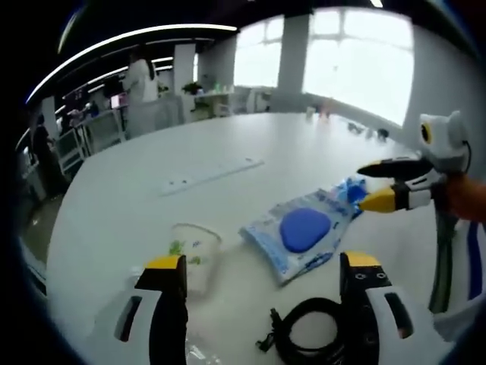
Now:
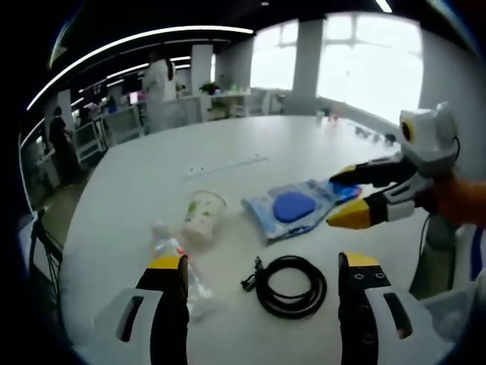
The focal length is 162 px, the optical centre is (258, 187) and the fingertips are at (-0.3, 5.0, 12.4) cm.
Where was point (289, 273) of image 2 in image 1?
[311, 319]
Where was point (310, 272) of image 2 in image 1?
[335, 313]
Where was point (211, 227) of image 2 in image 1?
[205, 277]
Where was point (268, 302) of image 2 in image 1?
[291, 359]
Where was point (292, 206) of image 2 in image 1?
[304, 228]
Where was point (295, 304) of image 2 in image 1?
[323, 355]
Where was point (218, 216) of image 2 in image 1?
[212, 257]
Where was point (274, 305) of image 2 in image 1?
[298, 360]
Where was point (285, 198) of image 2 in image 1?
[293, 218]
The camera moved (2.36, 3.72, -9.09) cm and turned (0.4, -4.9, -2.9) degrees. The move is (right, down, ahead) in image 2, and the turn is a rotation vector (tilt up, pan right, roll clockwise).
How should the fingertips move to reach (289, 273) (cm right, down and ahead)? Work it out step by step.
Match in image 1: (311, 319)
Lens distortion: too large to triangulate
Estimated depth ≈ 23.6 cm
Right of the camera ≈ 5.1 cm
Down from the camera ≈ 14.1 cm
Offset = (right, down, depth) - fingertips = (5.1, 14.1, 23.6) - (-0.3, 5.0, 12.4) = (5.4, 9.1, 11.2) cm
Would the fingertips close on that exact spot? no
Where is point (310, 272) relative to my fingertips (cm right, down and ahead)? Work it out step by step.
Match in image 1: (335, 313)
Lens distortion: too large to triangulate
Estimated depth ≈ 23.2 cm
Right of the camera ≈ 8.7 cm
Down from the camera ≈ 14.1 cm
Offset = (right, down, depth) - fingertips = (8.7, 14.1, 23.2) - (-0.3, 5.0, 12.4) = (9.0, 9.1, 10.8) cm
Would the fingertips close on that exact spot? no
